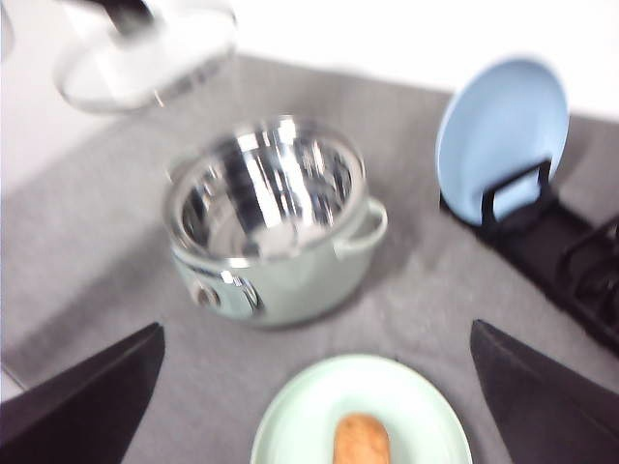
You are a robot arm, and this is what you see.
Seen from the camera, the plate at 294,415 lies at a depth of 17.7 inches.
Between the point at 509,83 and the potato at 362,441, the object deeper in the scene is the point at 509,83.
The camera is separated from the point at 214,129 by 33.7 inches.
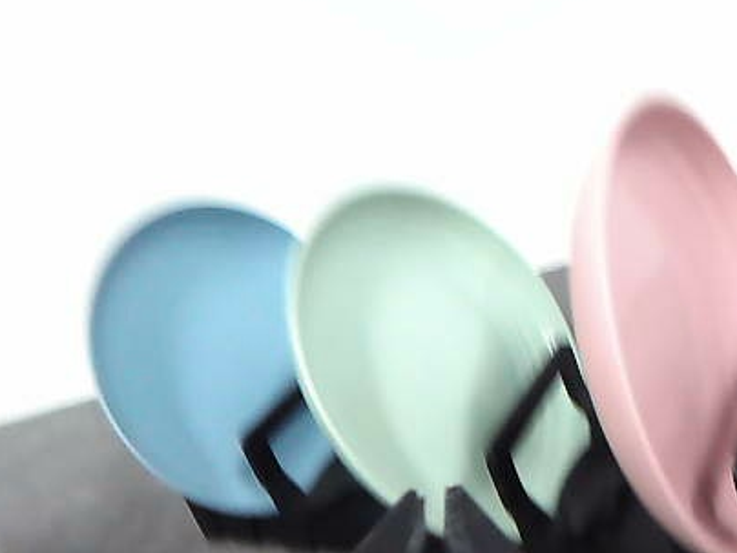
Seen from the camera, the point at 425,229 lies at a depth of 19.0 inches.
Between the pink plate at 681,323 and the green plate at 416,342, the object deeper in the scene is the green plate.
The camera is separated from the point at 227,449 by 20.3 inches.
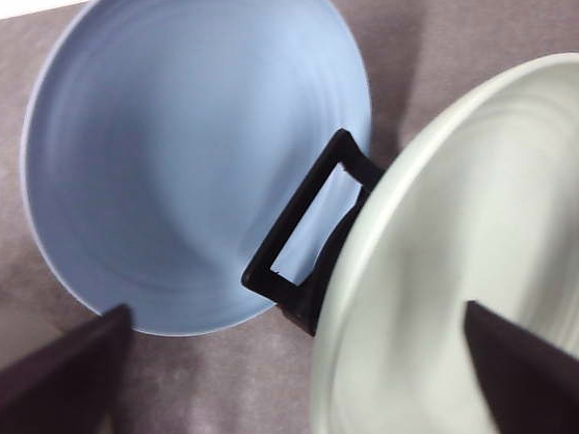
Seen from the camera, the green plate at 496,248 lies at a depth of 7.8 inches.
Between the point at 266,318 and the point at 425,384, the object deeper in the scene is the point at 266,318.
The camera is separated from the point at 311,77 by 11.0 inches.
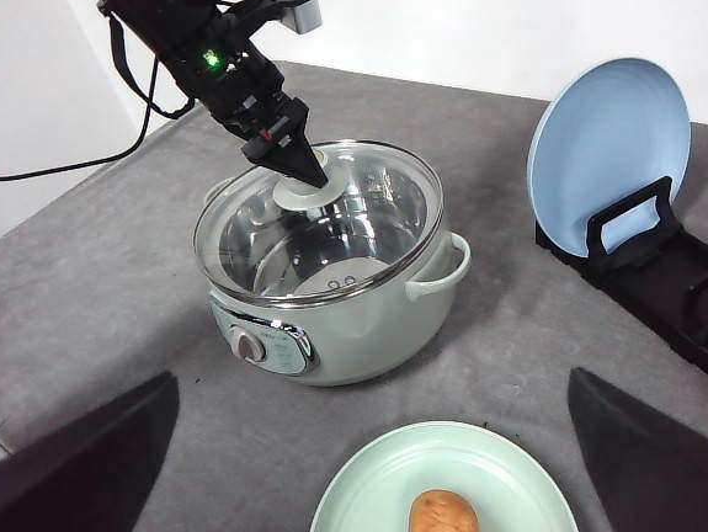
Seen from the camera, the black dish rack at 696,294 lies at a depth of 18.6 inches.
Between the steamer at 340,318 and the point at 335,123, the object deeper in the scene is the point at 335,123.
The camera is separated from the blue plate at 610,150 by 22.5 inches.
